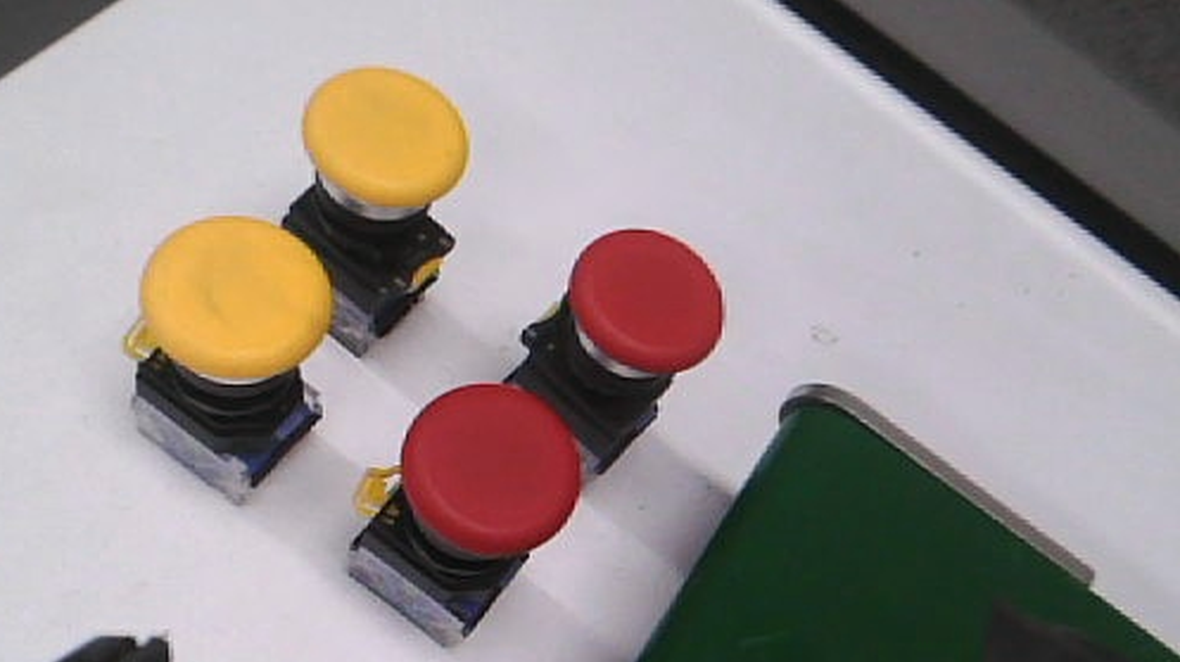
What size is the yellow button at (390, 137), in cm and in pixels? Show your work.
Actual size ≈ 3.7 cm
Endpoints: (305, 137), (466, 137)
Size in pixels = 466 - 305 = 161 px
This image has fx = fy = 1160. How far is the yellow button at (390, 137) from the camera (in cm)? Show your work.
Distance from the camera = focal length × actual size / size in pixels = 1160 × 3.7 / 161 = 26.7 cm
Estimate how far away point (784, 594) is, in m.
0.255
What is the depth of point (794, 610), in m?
0.254
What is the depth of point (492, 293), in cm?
34.6
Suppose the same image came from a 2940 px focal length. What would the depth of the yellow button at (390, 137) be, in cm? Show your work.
Distance from the camera = focal length × actual size / size in pixels = 2940 × 3.7 / 161 = 67.6 cm
